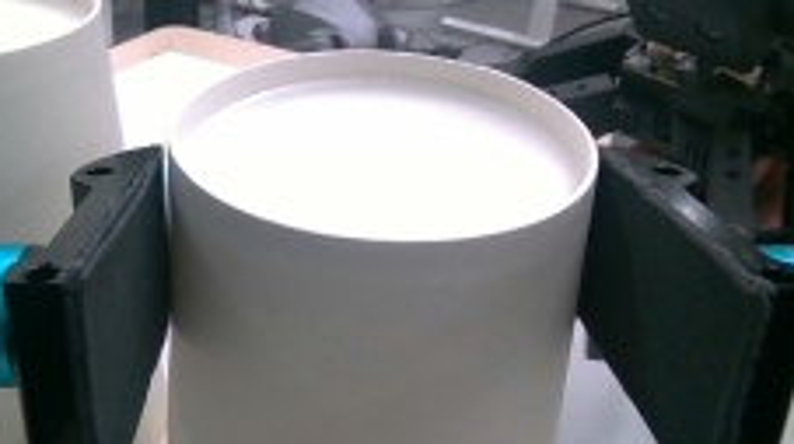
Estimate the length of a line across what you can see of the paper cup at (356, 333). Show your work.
Real span ≈ 4.7 cm
Opposite edges: (175, 332), (566, 336)
Span in the image = sqrt((566 - 175)^2 + (336 - 332)^2) = 391 px
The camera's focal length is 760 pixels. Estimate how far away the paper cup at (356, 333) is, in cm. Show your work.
Distance from the camera = focal length * real span / span in the image = 760 * 4.7 / 391 = 9.1 cm
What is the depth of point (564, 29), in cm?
305.3
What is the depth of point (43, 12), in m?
0.12
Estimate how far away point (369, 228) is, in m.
0.08
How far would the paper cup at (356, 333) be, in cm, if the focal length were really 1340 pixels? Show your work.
Distance from the camera = focal length * real span / span in the image = 1340 * 4.7 / 391 = 16.1 cm
